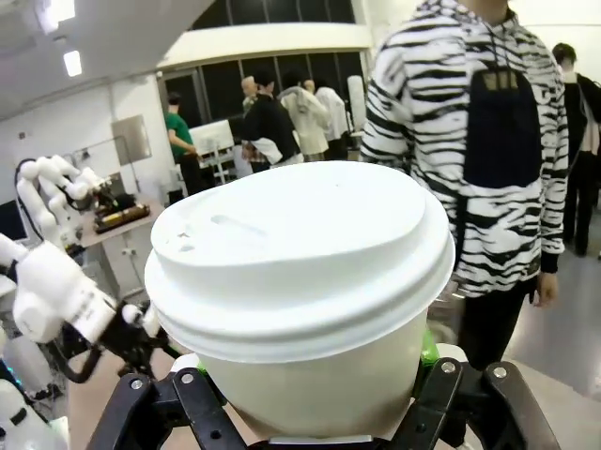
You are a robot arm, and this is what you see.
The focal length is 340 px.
the spot at (53, 41) depth (from camera): 2.39 m
nearest pick (the spot at (346, 80), the spot at (570, 194)): the spot at (570, 194)
lens-to-spot at (79, 72) distance: 3.81 m
additional distance the spot at (132, 143) beyond the spot at (127, 37): 2.43 m
the spot at (562, 309) depth (from camera): 1.70 m
line length the spot at (132, 143) to the spot at (53, 41): 3.32 m
